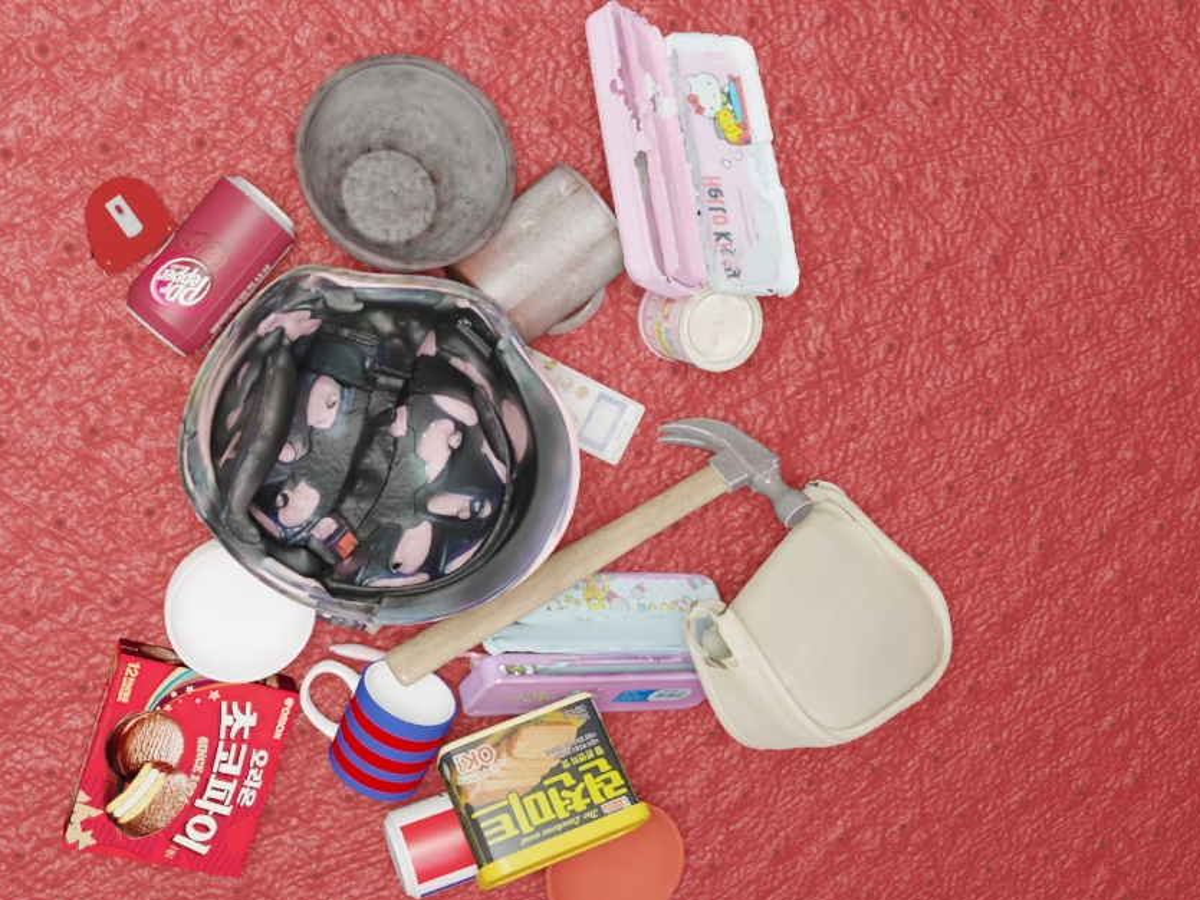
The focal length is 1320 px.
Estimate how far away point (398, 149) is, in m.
0.85
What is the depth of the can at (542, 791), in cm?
97.7
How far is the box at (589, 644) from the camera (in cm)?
103.1
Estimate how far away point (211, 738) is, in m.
0.95
